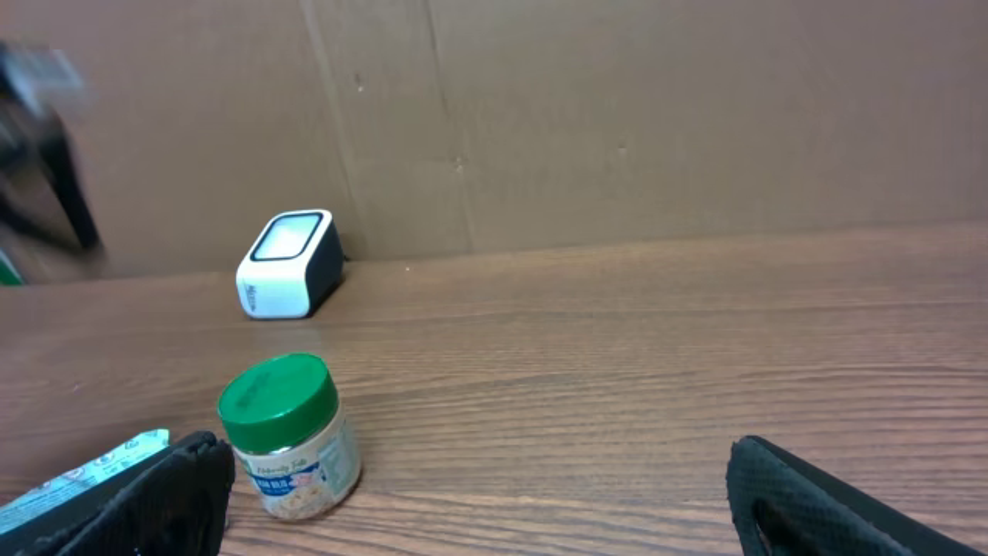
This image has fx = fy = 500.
Is the gripper more to the left than the jar is?
A. Yes
B. No

B.

How far must I push the gripper forward so the fingertips line up with the jar?
A. 9.6 centimeters
B. 14.7 centimeters
C. 6.3 centimeters

B.

